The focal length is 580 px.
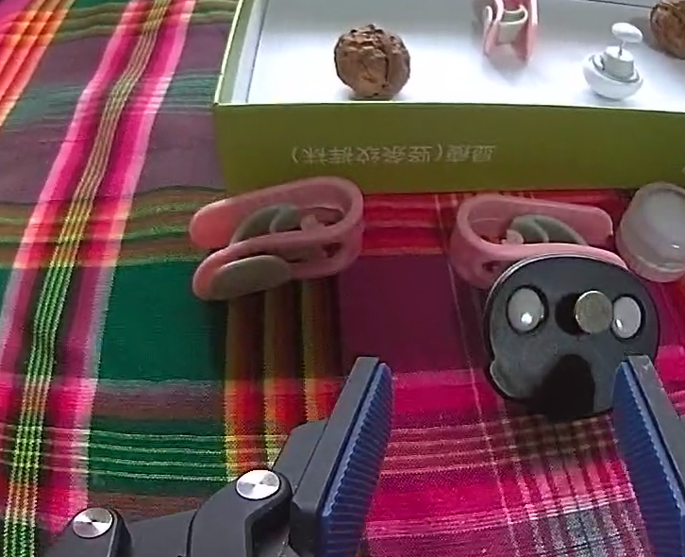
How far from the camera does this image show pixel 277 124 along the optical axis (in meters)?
0.154

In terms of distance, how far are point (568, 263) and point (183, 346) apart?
0.102 meters

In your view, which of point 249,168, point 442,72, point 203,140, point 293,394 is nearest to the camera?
point 293,394

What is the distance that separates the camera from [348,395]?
0.107m

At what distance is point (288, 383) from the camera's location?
145 millimetres

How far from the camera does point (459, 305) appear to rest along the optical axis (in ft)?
0.513

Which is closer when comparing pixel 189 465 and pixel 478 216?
pixel 189 465

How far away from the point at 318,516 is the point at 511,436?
0.071 m

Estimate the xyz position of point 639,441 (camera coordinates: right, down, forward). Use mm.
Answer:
(50, 30, 89)

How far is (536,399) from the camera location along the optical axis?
0.129 m

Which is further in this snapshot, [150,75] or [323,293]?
[150,75]

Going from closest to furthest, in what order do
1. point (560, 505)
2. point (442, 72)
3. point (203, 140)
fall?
1. point (560, 505)
2. point (203, 140)
3. point (442, 72)

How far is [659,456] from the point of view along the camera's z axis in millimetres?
78

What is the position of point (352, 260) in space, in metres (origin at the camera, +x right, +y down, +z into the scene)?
(0.003, -0.005, 0.163)

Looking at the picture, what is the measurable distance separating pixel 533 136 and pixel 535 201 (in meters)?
0.020

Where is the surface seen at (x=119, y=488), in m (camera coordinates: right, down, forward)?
(-0.057, 0.051, 0.129)

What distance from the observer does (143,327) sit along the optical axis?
155 mm

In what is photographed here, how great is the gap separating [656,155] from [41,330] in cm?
19.8

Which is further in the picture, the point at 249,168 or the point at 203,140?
the point at 203,140

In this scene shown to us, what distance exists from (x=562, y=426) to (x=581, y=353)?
20 mm

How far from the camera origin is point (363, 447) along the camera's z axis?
99 mm

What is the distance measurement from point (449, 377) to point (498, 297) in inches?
0.99

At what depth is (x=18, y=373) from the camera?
0.146 meters
